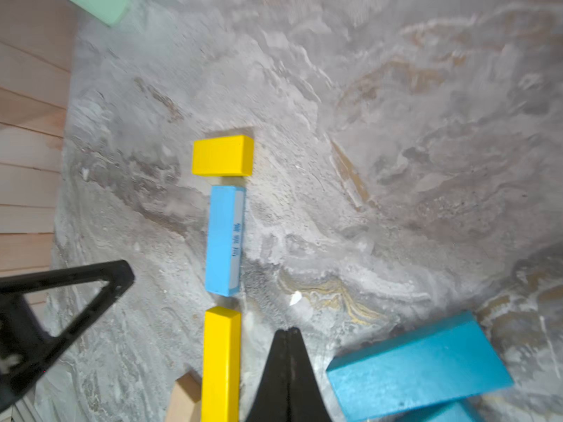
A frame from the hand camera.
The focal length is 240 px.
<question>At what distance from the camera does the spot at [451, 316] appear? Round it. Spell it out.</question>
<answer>thirteen centimetres</answer>
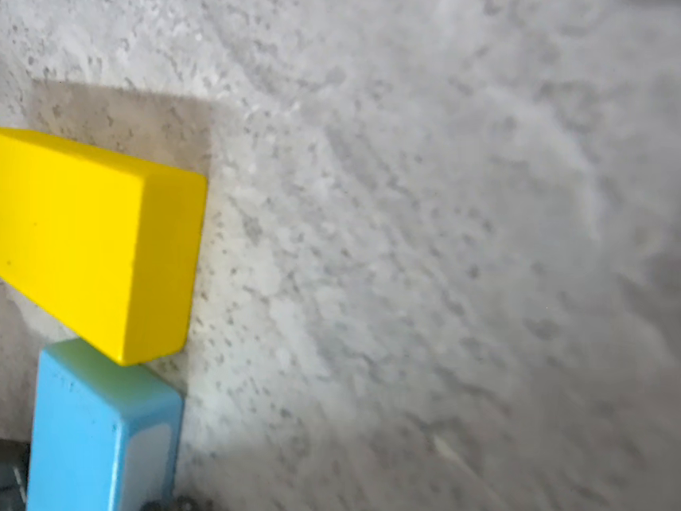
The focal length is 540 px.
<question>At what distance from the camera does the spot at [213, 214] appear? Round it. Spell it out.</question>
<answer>nine centimetres</answer>
